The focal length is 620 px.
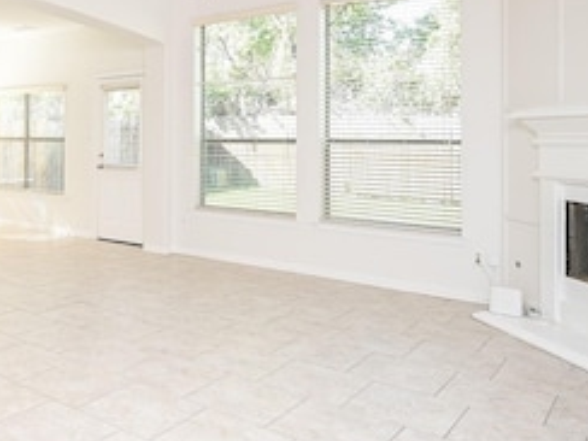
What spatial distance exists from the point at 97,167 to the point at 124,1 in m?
2.48

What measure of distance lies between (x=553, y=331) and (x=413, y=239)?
4.11 feet

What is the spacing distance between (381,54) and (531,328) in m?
2.44

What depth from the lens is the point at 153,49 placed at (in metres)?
6.71

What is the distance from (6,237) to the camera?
741 cm

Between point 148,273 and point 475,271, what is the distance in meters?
2.69

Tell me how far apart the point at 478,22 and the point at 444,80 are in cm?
51

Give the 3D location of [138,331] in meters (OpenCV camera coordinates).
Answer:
(-1.04, 0.73, 4.13)

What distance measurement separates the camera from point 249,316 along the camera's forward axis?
185 inches

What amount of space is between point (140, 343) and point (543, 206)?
292cm

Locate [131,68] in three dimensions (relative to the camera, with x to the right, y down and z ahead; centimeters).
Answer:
(-197, -185, 730)

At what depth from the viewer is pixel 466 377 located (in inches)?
155

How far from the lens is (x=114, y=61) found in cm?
742

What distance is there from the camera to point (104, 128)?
767 centimetres

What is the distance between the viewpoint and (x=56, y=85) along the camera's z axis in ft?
25.8

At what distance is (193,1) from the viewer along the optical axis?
652cm

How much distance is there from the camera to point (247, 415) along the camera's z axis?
10.1ft

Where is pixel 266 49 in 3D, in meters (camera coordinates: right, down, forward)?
(-0.30, -1.72, 6.32)
